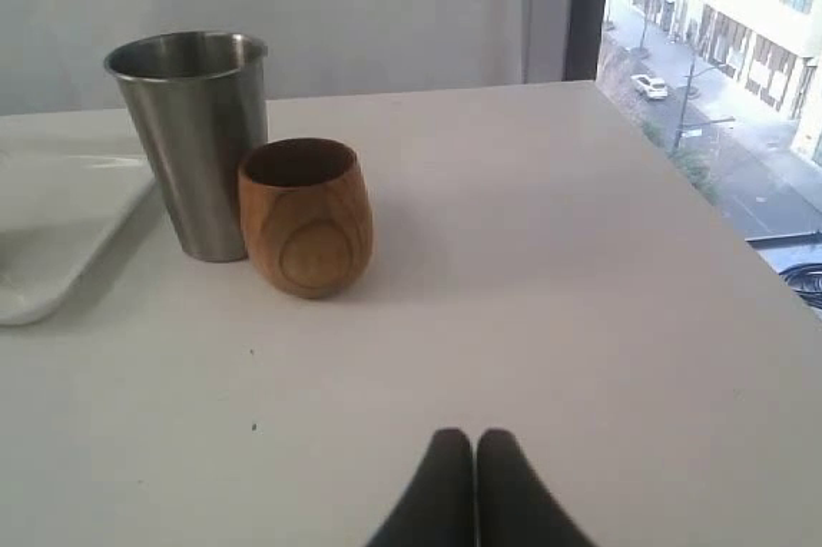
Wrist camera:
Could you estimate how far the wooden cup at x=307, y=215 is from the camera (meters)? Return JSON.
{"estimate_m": 0.382}
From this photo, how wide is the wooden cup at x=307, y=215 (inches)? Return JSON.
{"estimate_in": 2.9}
